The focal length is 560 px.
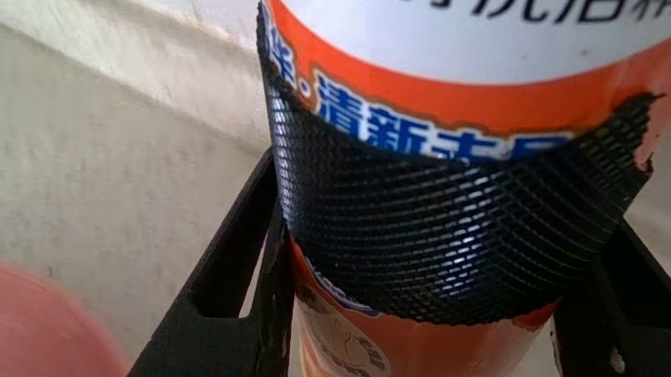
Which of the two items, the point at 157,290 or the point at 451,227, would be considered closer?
the point at 451,227

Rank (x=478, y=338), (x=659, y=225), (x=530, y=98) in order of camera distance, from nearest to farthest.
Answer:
(x=530, y=98) < (x=478, y=338) < (x=659, y=225)

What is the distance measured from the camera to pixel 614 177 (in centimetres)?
6.8

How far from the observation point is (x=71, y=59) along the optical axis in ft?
0.97

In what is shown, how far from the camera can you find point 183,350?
0.266ft

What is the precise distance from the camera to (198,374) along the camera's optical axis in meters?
0.08

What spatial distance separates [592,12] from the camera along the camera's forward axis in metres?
0.05

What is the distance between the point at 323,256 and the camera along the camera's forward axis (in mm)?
88

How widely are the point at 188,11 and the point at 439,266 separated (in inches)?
7.72

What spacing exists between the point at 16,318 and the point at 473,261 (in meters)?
0.16

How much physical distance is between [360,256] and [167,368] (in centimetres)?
3.1

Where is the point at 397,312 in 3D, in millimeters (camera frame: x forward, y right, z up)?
(88, 10, -20)

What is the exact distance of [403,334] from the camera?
0.09 meters

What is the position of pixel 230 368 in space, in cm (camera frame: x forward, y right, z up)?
(7.8, -1.4, -2.5)

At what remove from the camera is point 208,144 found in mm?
257

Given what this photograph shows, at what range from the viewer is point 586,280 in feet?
0.30

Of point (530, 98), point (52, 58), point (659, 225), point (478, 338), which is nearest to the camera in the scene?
point (530, 98)

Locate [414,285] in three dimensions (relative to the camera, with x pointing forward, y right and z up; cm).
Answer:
(8.2, 1.2, -1.4)

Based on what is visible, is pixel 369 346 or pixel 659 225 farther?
pixel 659 225

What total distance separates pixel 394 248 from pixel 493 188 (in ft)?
0.06

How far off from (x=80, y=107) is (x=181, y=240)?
0.10m

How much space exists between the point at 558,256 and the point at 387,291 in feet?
0.08
